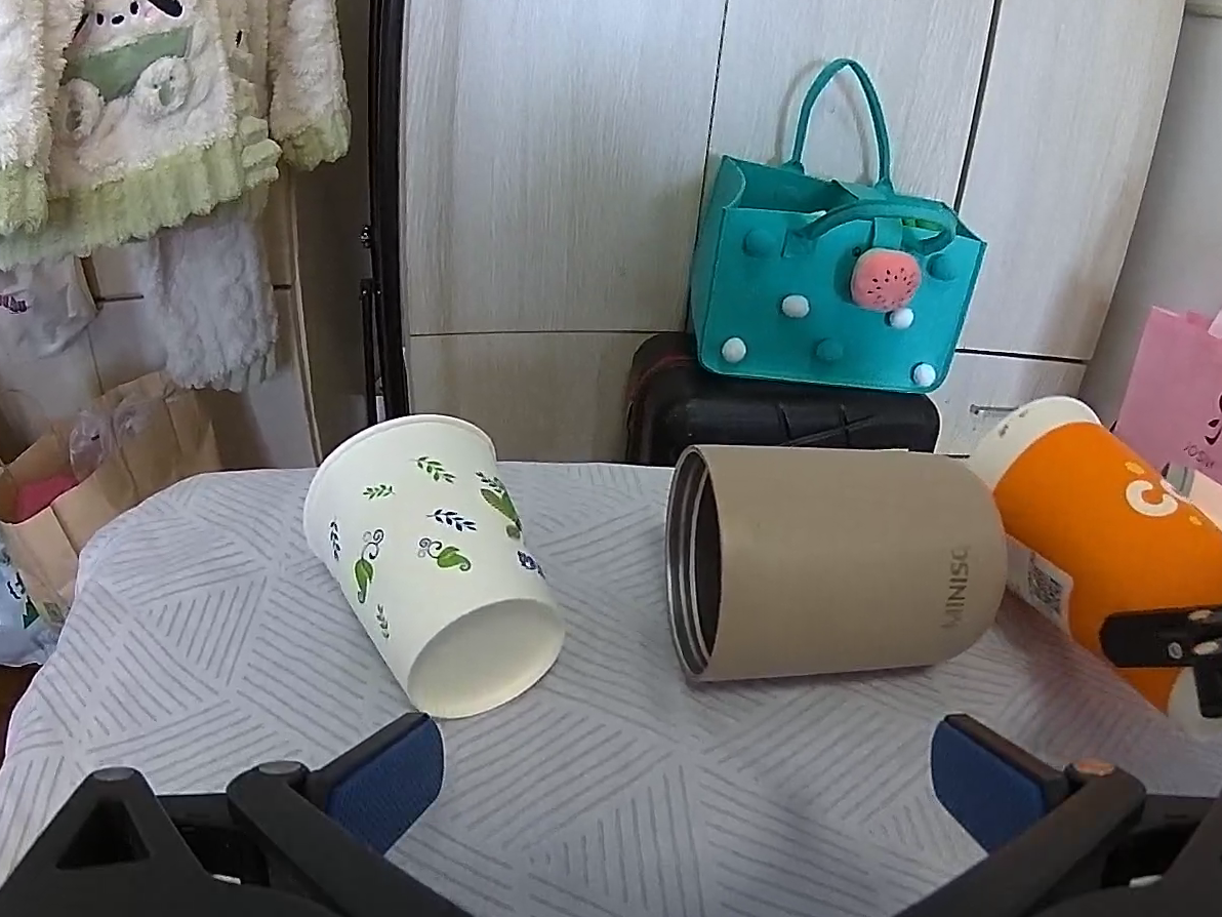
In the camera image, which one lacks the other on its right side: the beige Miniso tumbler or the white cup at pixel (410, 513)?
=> The beige Miniso tumbler
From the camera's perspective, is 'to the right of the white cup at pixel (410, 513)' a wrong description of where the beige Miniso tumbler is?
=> No
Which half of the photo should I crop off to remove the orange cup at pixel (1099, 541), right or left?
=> Right
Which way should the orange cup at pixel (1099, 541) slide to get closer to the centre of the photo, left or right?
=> Left
